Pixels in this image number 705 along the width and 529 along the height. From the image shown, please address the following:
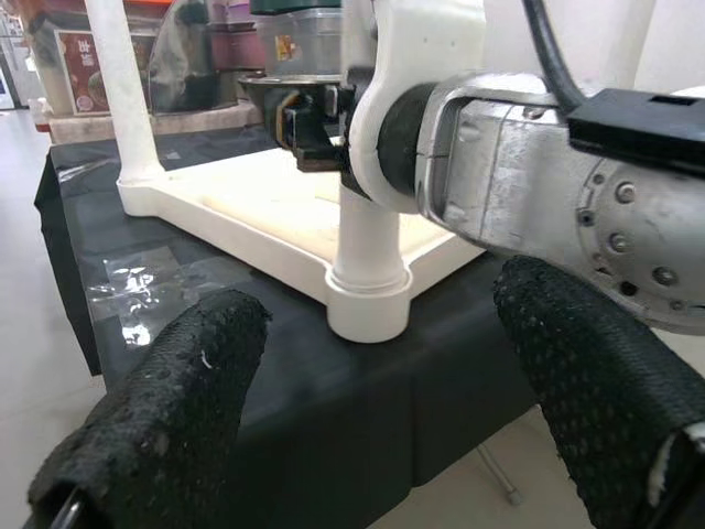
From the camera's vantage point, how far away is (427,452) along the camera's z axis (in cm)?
29.8

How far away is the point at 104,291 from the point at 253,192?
0.196m

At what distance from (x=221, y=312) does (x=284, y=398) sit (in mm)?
164

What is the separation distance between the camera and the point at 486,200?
0.147 meters

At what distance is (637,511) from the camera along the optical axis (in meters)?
0.061

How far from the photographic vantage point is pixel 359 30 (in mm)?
191

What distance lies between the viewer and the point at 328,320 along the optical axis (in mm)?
286

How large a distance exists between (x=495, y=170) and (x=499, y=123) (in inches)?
0.56

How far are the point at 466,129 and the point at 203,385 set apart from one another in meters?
0.119

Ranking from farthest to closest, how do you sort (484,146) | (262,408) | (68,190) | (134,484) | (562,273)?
1. (68,190)
2. (262,408)
3. (484,146)
4. (562,273)
5. (134,484)

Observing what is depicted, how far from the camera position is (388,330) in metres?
0.275

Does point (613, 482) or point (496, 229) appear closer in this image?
point (613, 482)

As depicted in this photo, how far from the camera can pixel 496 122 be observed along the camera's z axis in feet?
0.455

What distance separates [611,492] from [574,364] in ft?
0.061

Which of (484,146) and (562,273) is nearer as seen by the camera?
(562,273)

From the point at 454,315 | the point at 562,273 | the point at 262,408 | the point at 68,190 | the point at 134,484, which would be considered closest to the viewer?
the point at 134,484

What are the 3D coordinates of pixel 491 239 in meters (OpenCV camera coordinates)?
(0.045, -0.007, 0.148)

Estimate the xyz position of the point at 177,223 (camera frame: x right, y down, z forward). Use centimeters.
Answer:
(-17.7, -3.8, 44.5)

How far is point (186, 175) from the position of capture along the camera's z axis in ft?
1.667

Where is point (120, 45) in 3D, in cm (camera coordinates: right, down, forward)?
(-23.9, -21.9, 45.2)

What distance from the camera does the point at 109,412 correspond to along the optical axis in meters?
0.061

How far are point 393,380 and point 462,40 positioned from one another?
18.1 cm

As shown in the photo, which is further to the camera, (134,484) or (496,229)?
(496,229)
